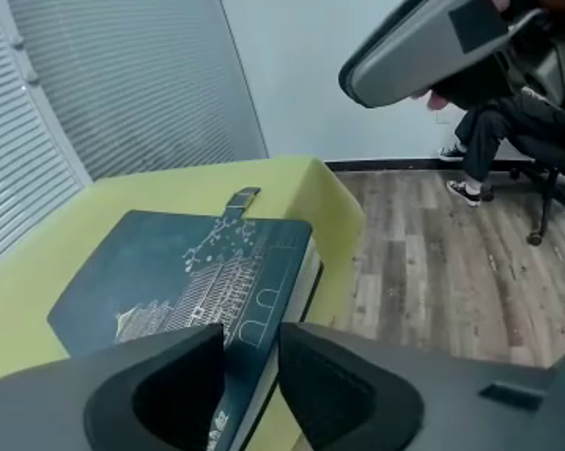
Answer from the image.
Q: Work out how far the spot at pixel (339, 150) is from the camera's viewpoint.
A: 146 cm
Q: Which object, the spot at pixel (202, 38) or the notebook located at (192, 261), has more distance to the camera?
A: the spot at pixel (202, 38)
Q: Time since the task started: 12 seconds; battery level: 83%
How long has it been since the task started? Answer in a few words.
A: 12 seconds
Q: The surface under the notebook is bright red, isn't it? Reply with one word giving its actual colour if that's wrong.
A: Yellow-green
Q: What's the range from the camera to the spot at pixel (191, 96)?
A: 85 cm
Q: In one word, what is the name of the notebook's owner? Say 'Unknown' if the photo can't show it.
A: Unknown
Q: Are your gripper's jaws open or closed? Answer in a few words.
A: Open, with a gap between them
